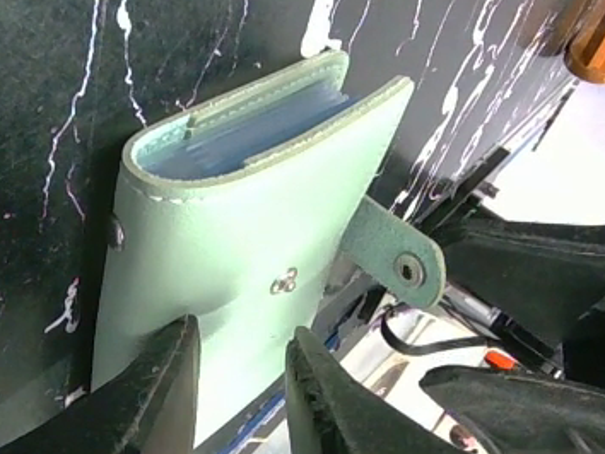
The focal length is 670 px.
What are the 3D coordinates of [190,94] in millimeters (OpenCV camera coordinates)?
(-20, -24, 120)

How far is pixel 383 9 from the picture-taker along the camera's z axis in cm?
17.5

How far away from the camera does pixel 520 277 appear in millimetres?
201

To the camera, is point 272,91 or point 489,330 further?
point 489,330

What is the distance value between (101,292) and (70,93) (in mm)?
52

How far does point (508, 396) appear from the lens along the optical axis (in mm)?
162

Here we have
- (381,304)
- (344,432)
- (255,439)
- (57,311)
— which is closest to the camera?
(344,432)

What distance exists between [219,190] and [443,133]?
0.23 m

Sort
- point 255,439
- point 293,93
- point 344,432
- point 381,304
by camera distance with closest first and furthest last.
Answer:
point 344,432, point 293,93, point 255,439, point 381,304

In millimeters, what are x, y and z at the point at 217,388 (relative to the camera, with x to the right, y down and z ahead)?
(-22, 42, 173)

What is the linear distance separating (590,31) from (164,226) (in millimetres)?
475

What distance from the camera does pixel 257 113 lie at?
0.450ft

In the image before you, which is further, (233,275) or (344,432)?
(233,275)

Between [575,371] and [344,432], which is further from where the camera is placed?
[575,371]

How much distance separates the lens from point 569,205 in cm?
76.5

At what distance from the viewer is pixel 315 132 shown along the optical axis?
0.422 ft

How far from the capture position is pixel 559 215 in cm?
77.7

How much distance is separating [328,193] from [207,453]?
0.656ft

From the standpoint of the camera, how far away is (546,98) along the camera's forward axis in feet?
1.99

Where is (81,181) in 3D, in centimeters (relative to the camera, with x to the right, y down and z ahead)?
(-3.6, -0.7, 10.7)

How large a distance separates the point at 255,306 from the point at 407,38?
97 mm

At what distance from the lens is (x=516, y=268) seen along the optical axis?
0.20 metres

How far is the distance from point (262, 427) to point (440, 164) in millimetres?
178
